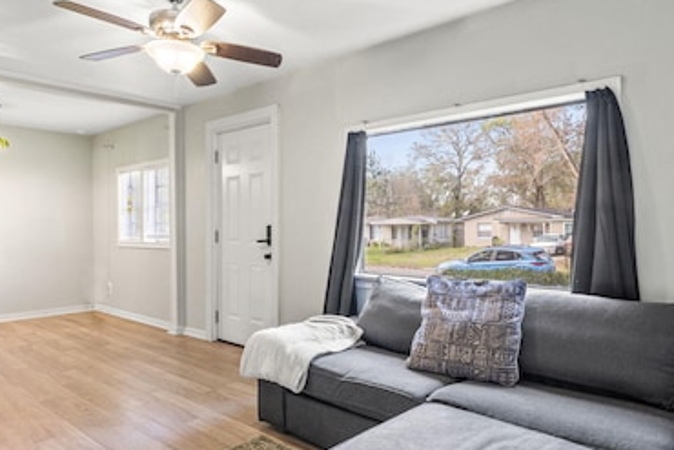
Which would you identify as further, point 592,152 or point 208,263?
point 208,263

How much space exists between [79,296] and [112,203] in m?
1.37

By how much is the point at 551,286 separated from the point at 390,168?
143 cm

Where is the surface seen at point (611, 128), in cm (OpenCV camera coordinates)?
(137, -48, 229)

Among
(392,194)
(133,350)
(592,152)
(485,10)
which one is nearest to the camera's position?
(592,152)

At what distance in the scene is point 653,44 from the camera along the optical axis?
2224 mm

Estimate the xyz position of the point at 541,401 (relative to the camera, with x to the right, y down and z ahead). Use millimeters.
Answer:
(867, 742, 1949)

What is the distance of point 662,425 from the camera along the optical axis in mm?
1679

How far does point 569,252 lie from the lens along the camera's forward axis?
8.47ft

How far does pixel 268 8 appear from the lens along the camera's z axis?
9.71 feet

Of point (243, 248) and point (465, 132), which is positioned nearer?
point (465, 132)

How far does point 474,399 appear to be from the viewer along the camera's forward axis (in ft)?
6.59

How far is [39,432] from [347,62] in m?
3.10

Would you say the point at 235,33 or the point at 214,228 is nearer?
the point at 235,33

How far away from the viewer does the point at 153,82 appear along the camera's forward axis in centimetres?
452

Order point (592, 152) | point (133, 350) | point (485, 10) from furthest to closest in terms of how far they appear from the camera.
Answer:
point (133, 350)
point (485, 10)
point (592, 152)

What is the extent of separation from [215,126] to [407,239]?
249 centimetres

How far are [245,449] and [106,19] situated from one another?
2.19 metres

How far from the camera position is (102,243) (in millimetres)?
6883

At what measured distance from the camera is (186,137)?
17.6ft

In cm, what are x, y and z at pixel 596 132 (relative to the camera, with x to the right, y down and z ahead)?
(133, -47, 236)

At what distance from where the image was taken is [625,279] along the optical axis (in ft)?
7.36

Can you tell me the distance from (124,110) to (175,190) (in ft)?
3.55
